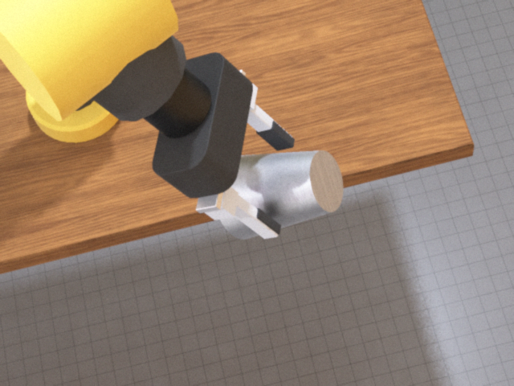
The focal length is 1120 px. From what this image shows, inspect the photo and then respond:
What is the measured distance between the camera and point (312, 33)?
4.449 ft

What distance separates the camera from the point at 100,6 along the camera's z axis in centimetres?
66.6

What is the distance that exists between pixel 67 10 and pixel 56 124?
0.645m

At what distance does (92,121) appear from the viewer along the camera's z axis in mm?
1292

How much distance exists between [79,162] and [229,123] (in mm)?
561

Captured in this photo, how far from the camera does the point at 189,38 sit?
137.1 cm

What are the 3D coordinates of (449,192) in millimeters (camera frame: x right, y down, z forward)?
(377, -1, 2186)

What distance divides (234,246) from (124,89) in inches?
58.26

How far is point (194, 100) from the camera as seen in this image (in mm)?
757

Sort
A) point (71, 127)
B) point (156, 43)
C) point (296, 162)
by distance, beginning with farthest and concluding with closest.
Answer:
1. point (71, 127)
2. point (296, 162)
3. point (156, 43)

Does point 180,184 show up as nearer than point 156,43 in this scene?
No

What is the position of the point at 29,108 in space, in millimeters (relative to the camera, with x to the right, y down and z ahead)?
(-268, -100, 1311)

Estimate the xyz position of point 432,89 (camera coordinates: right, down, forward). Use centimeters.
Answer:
(20.6, -12.1, 130.6)

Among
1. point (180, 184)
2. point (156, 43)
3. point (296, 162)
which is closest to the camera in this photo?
point (156, 43)

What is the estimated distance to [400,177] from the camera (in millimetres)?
2211

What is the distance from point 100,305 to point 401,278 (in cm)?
57.9

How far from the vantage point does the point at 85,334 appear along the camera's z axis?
2.131 m

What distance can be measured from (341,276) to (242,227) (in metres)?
1.285

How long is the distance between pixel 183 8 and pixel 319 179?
2.008ft

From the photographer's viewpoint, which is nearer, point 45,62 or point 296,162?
point 45,62

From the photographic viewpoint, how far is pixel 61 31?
659 mm

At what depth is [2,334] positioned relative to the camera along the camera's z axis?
7.047 ft

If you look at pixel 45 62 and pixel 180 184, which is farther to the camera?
pixel 180 184
